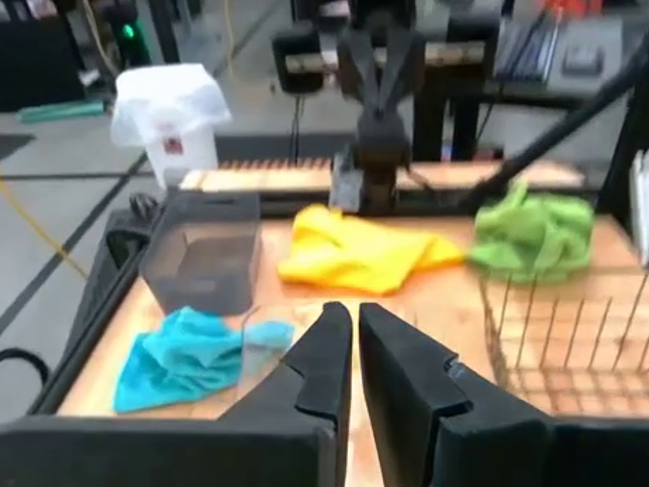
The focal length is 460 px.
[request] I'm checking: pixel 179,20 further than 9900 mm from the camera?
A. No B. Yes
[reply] A
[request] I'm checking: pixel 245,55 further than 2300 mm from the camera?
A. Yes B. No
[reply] A
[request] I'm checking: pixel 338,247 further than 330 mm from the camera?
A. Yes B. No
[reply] A
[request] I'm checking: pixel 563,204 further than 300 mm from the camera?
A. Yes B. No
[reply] A
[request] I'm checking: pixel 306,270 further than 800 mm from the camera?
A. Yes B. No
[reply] B
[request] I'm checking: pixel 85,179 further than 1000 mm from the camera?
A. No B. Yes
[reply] B
